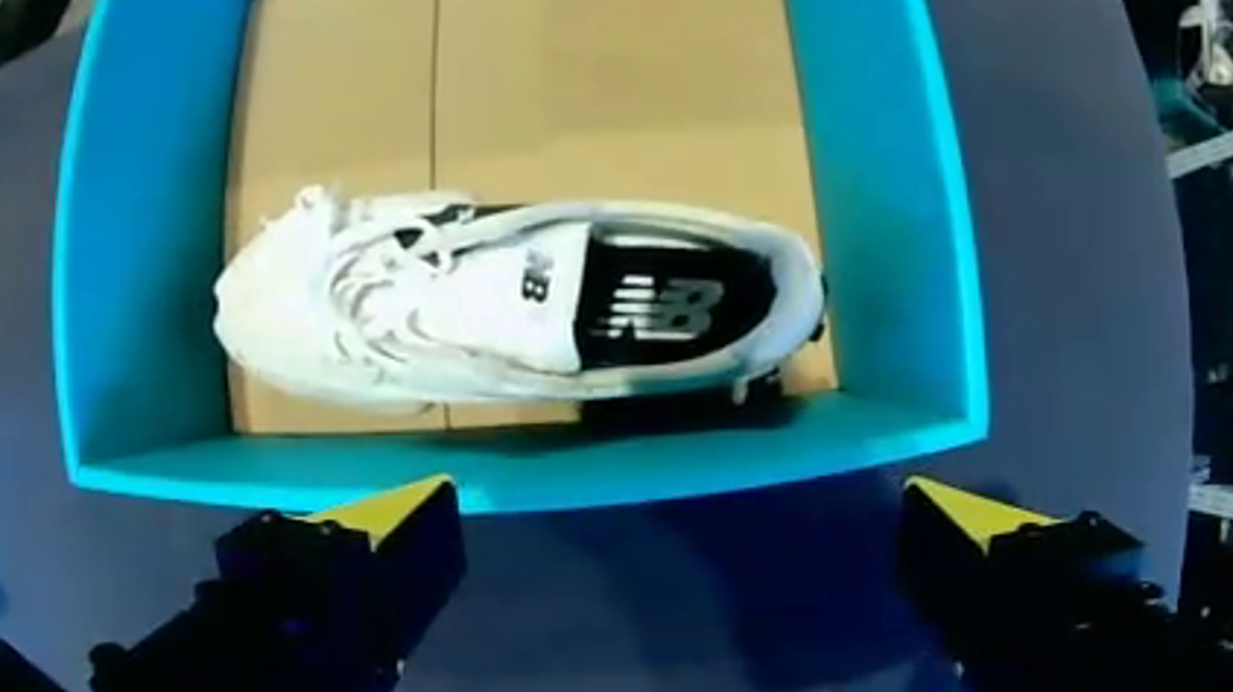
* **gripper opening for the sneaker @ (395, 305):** 6.8 cm
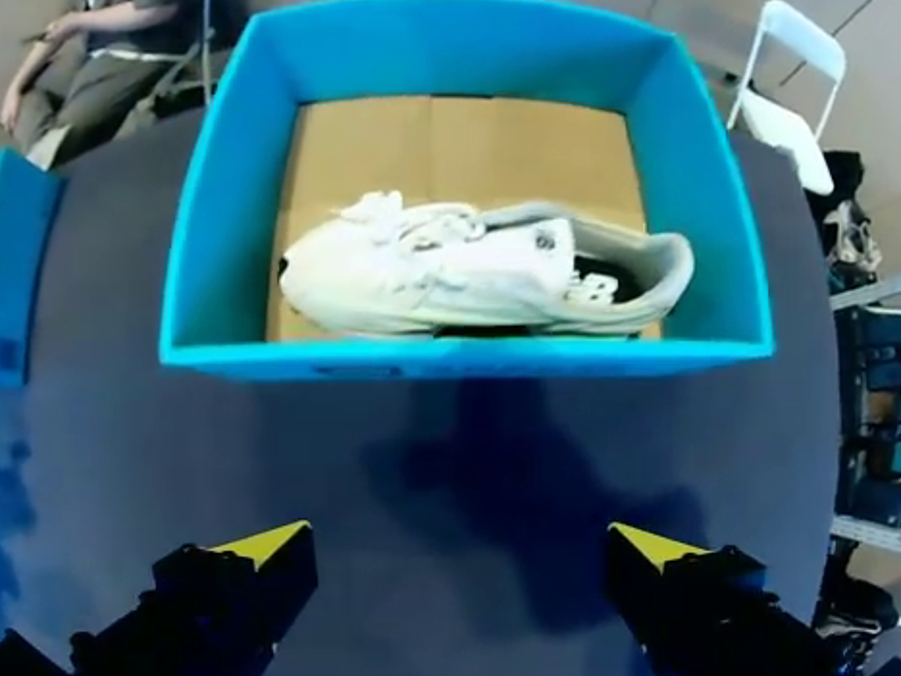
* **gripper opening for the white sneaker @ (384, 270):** 7.3 cm
